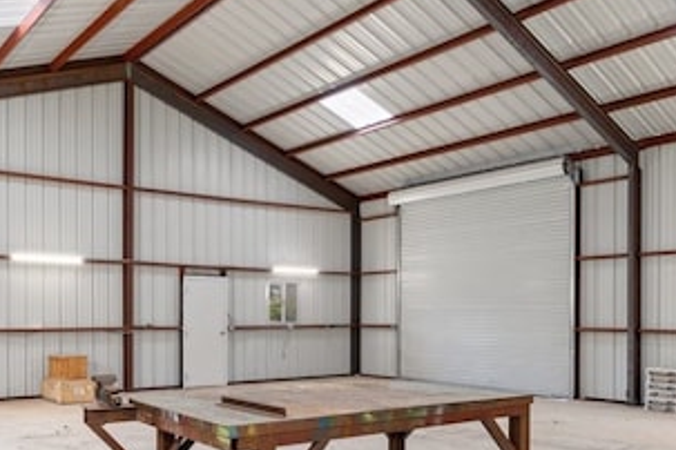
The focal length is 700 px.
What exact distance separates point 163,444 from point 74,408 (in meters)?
6.55

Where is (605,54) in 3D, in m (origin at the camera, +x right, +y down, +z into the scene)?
(3.63, -2.32, 11.02)

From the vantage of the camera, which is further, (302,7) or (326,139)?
(326,139)

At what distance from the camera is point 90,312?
12.3m

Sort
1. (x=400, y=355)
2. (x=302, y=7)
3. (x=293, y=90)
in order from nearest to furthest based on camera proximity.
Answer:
(x=302, y=7)
(x=293, y=90)
(x=400, y=355)

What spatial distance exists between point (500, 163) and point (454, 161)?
871 mm

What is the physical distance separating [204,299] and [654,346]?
8.01 meters

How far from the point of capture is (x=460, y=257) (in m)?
14.9

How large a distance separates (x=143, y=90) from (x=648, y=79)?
845 cm

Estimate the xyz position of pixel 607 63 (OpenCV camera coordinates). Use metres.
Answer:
(3.76, -2.25, 11.29)

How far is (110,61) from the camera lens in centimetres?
1288

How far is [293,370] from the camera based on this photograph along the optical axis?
1558 centimetres

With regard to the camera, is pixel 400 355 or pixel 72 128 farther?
pixel 400 355

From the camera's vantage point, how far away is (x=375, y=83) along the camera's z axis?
12.6 meters

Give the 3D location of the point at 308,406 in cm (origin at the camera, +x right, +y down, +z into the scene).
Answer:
(-19, 118, 448)

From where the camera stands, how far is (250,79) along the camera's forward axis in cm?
1317

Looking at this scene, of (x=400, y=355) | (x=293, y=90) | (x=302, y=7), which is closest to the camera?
(x=302, y=7)

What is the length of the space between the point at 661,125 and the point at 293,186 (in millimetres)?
7036

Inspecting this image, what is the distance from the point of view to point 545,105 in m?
12.5

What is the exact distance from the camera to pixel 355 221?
1705cm

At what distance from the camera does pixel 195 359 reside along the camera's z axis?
13672mm

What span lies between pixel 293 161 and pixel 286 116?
1.81m
